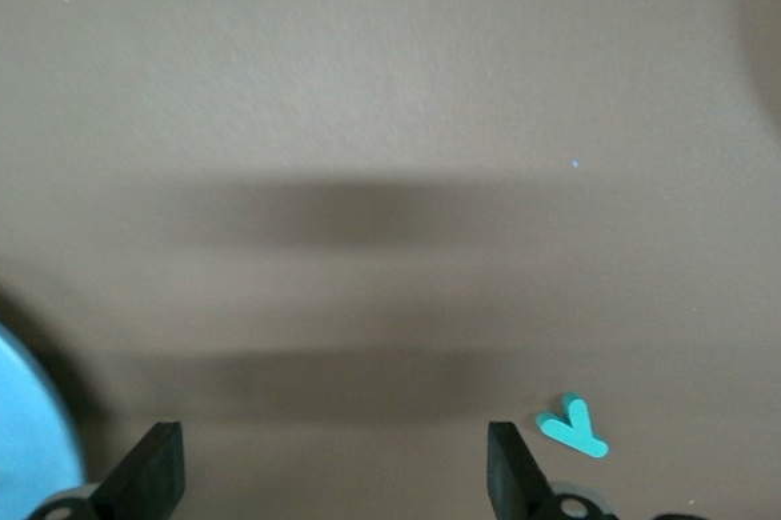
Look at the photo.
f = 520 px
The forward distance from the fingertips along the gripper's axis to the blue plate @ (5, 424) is 55 mm.
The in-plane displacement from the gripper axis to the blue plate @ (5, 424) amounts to 147 mm to the left and 23 mm down.
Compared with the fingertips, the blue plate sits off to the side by 147 mm to the left.
